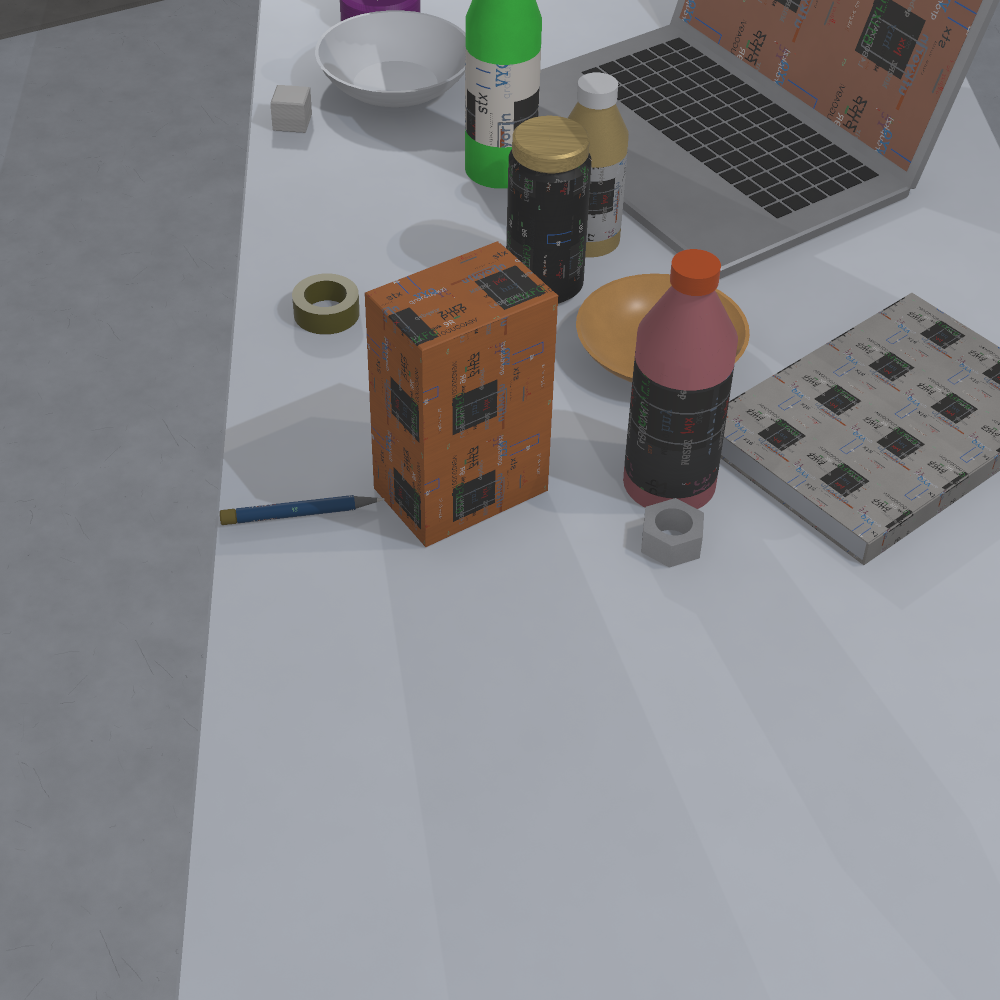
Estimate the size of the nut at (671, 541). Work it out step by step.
Real size ≈ 4.8 cm
Endpoints: (669, 567), (676, 498)
Size in the image = sqrt((676 - 669)^2 + (567 - 498)^2) = 69 px
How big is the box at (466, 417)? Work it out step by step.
Real size ≈ 18.1 cm
Endpoints: (459, 256), (471, 525)
Size in the image = sqrt((471 - 459)^2 + (525 - 256)^2) = 269 px
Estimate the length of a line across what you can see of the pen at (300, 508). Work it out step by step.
Real size ≈ 10.8 cm
Endpoints: (220, 517), (383, 499)
Size in the image = sqrt((383 - 220)^2 + (517 - 499)^2) = 164 px
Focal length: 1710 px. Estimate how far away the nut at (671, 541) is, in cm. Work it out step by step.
Depth = focal length * real size / size in the image = 1710 * 4.8 / 69 = 119.0 cm
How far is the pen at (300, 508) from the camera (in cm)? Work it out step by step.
Depth = focal length * real size / size in the image = 1710 * 10.8 / 164 = 112.6 cm
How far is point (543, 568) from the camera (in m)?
1.108
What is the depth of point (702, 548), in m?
1.123
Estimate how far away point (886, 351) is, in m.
1.238
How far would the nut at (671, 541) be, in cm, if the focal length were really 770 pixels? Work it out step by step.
Depth = focal length * real size / size in the image = 770 * 4.8 / 69 = 53.6 cm
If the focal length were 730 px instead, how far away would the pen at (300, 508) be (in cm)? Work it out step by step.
Depth = focal length * real size / size in the image = 730 * 10.8 / 164 = 48.1 cm
